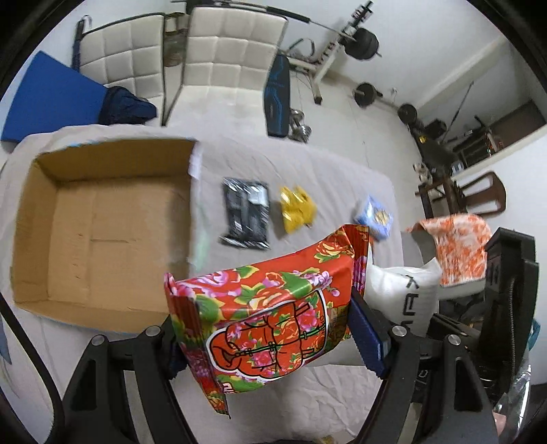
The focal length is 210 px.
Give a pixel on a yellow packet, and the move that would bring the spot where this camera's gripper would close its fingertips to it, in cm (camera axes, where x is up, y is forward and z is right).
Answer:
(296,208), offset (7.4, 23.3, 3.8)

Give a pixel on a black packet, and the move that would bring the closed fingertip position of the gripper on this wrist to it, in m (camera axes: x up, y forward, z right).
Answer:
(245, 213), offset (0.066, 0.237, -0.050)

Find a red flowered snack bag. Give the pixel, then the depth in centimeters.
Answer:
(270,314), 8.0 centimeters

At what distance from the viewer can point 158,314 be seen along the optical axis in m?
0.278

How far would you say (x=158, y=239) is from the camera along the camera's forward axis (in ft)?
1.022

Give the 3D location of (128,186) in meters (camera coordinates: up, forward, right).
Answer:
(0.081, 0.307, -0.264)

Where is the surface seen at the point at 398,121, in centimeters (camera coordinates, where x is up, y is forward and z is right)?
(141.7, 209.3, 160.3)

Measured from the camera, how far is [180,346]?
67mm

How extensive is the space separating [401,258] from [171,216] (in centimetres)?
53.9

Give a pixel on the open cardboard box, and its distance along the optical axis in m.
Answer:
(103, 225), 0.280 m

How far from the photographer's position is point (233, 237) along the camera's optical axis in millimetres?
355

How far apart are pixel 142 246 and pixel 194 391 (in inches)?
10.46

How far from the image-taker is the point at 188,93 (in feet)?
2.414

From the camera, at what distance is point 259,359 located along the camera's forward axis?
0.260ft

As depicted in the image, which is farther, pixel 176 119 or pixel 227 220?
pixel 176 119

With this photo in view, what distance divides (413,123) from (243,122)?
8.374 feet

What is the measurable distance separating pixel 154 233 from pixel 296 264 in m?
0.299

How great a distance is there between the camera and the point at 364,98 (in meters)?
1.722

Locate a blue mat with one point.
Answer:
(48, 99)

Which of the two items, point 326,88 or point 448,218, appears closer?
point 448,218

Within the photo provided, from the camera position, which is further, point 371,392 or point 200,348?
point 371,392

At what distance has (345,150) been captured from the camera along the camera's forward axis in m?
1.536
